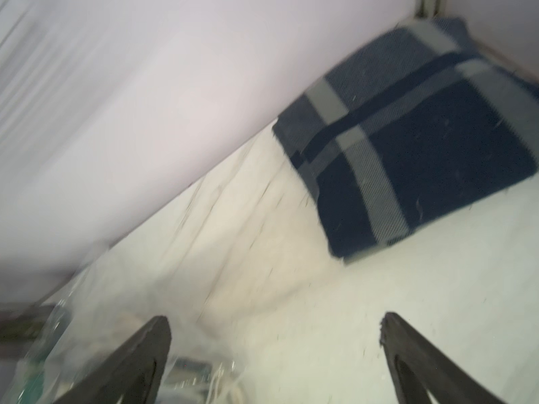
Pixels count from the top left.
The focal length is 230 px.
The gap from the gripper tips to the navy woven cloth at (x=418, y=129) is around 258 millimeters.
